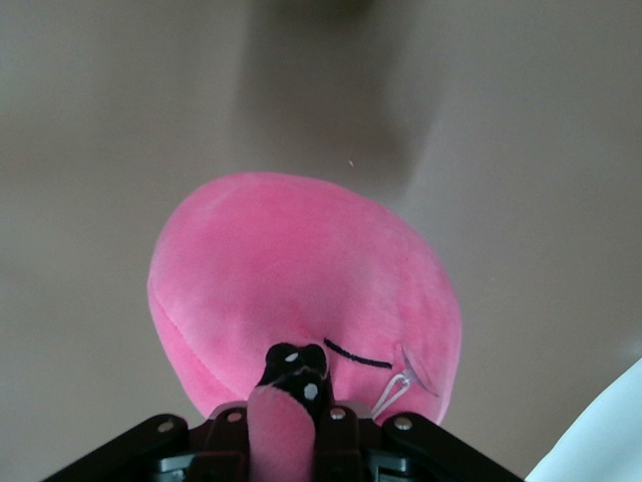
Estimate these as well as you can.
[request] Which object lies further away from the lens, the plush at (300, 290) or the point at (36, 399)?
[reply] The point at (36, 399).
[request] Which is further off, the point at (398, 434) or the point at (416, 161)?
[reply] The point at (416, 161).
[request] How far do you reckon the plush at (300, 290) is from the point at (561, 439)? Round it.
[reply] Roughly 59 cm.
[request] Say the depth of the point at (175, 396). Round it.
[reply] Roughly 63 cm.
